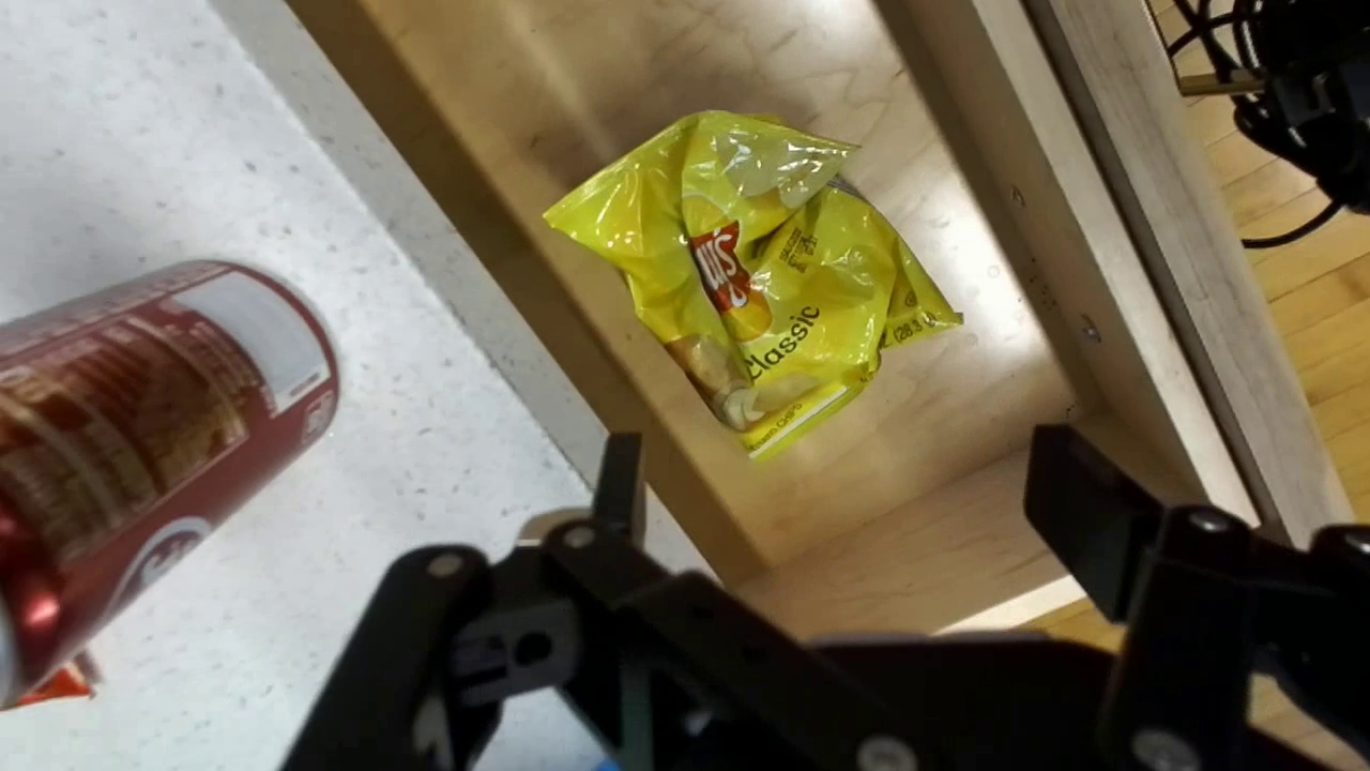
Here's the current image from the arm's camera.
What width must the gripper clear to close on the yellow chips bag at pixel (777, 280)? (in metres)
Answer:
0.096 metres.
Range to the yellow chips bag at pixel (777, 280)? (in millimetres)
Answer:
300 millimetres.
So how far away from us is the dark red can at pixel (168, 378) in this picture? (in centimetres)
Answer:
15.2 centimetres.
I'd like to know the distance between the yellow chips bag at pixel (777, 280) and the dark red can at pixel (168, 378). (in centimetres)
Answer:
20.3 centimetres.
